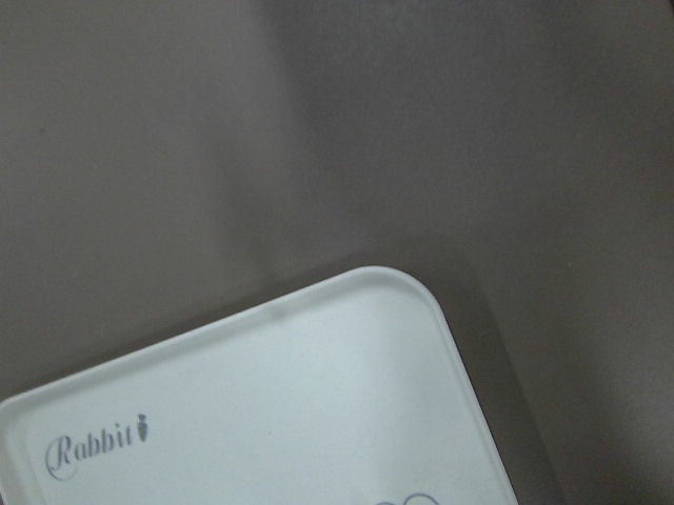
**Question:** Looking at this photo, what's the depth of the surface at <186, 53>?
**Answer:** That's 252 millimeters.

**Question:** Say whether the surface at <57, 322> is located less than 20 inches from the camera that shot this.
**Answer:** Yep.

